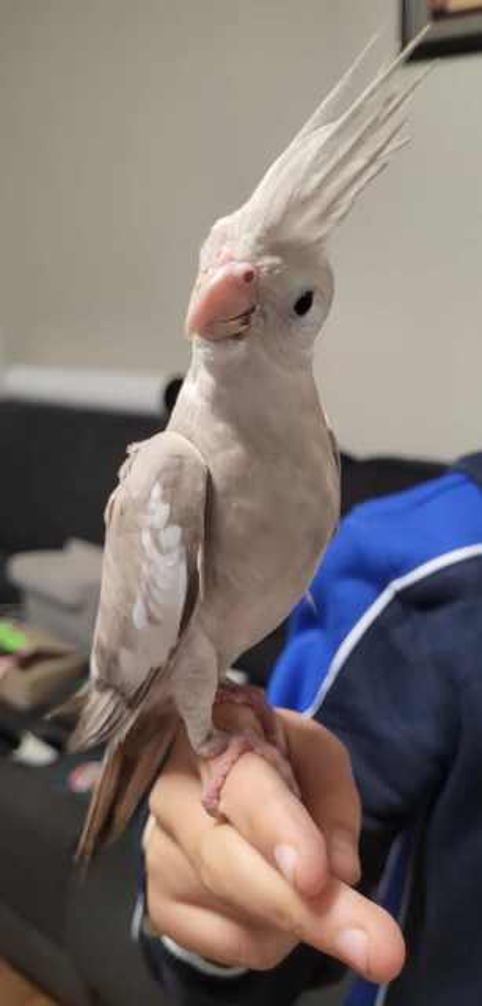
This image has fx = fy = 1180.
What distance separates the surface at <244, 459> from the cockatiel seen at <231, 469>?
about 4 millimeters
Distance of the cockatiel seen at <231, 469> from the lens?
about 305 millimeters
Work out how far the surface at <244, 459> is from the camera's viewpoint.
about 304 millimeters
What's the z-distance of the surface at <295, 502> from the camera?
about 305 millimeters
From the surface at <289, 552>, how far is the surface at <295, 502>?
about 13 millimeters
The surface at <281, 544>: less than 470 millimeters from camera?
yes
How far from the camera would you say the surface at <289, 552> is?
about 307 millimeters
